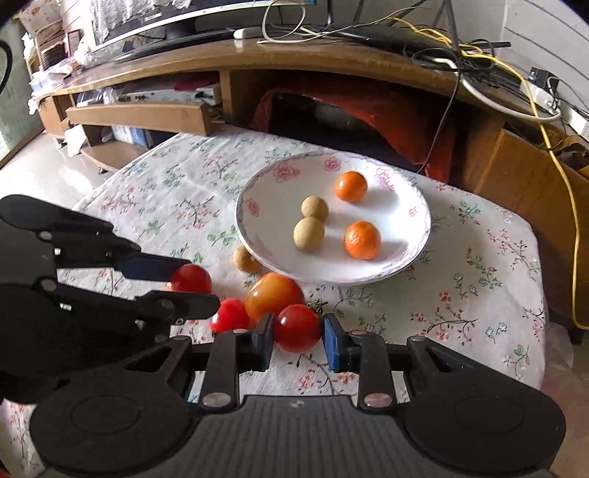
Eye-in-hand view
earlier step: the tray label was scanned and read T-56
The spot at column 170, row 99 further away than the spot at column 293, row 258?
yes
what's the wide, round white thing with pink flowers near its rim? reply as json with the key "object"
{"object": "plate"}
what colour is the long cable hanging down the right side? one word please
yellow
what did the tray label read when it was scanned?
the tray label read T-56.
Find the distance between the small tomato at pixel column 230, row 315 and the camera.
roughly 19.0 cm
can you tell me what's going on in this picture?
a black robot gripper is holding a shiny red tomato over a floral-cloth-covered surface, with more round produce around it and on a white flowered plate, and a wooden desk with cables behind.
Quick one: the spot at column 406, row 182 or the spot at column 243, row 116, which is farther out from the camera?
the spot at column 243, row 116
